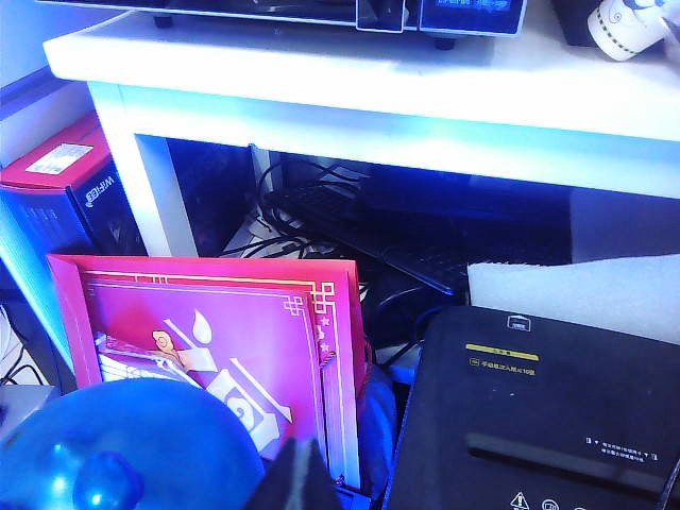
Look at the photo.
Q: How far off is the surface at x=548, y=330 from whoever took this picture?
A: 19.9 inches
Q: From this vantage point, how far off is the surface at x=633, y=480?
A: 15.2 inches
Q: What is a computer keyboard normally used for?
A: Typing text and commands.
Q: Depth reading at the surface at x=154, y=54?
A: 17.6 inches
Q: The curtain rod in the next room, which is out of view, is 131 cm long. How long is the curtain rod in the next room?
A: The curtain rod in the next room is 131 cm long.
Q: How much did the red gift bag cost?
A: The photo doesn't show what the red bag cost, so I can't tell.
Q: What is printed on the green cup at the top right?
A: The cup at the top right isn't green; it is white with dark markings.
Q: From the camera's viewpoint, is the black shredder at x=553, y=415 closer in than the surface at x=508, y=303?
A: yes
